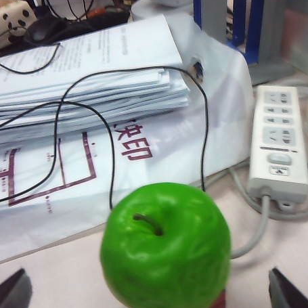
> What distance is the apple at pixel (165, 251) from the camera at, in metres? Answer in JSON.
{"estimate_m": 0.16}
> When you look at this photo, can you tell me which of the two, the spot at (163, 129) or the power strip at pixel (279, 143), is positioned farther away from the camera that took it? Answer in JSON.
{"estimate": "spot at (163, 129)"}
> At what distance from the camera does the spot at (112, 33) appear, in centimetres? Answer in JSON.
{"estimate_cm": 52}
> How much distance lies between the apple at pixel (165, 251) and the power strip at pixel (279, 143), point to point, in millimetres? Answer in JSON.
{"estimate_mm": 222}
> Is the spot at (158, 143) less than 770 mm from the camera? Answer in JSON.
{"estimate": true}
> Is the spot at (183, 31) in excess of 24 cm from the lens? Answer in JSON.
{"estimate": true}
